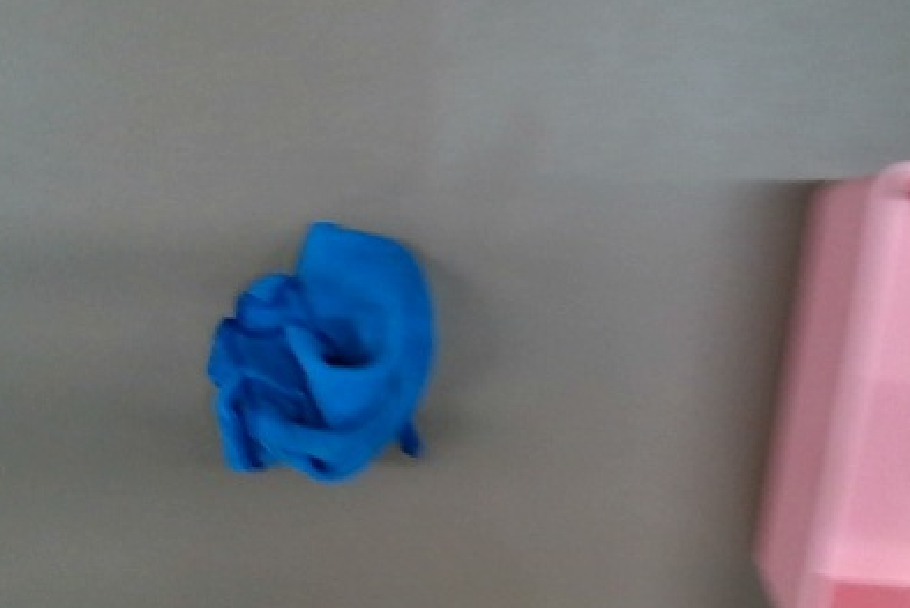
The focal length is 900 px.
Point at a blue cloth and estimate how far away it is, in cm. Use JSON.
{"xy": [324, 350], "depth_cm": 43.1}
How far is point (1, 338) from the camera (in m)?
0.472
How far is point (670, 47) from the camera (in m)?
0.436
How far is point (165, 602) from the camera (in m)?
0.506
